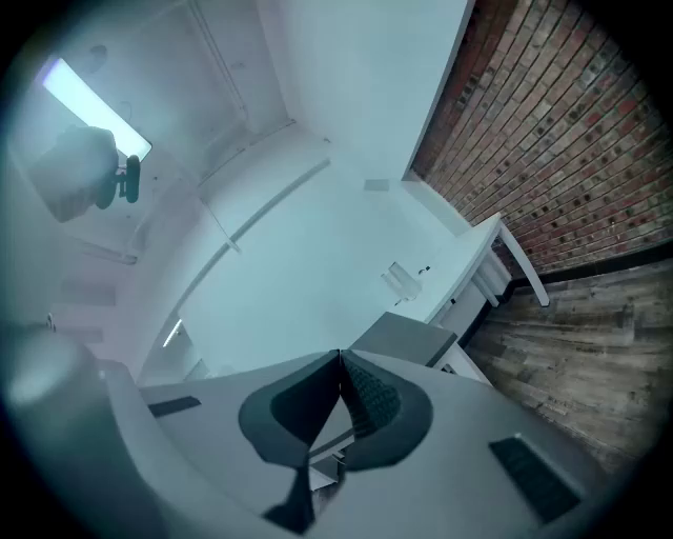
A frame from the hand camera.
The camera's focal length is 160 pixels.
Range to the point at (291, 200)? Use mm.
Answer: 1254 millimeters
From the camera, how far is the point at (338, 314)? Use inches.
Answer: 42.2 inches
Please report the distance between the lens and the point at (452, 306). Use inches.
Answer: 41.2 inches
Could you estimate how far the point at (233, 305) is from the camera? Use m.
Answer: 1.094 meters
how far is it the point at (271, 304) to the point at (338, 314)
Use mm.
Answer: 489 millimeters
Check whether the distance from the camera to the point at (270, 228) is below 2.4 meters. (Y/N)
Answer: Y
